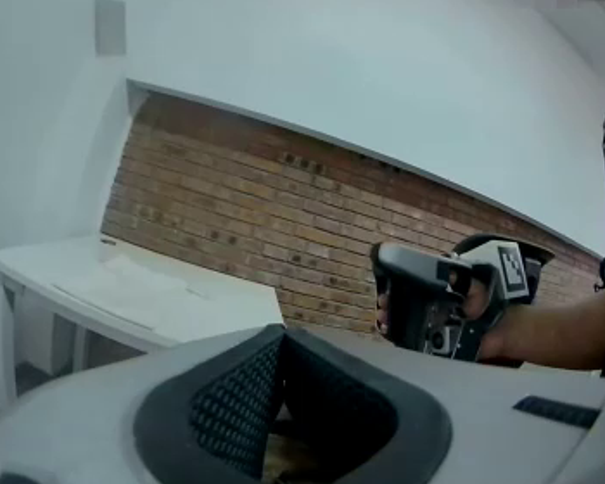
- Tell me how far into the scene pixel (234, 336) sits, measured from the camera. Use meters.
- 0.102 m
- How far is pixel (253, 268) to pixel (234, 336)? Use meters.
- 1.027 m
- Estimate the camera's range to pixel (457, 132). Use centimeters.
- 105.0 cm
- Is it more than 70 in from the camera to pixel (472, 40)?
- nope
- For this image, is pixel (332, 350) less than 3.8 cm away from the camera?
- nope
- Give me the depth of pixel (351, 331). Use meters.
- 1.222 m
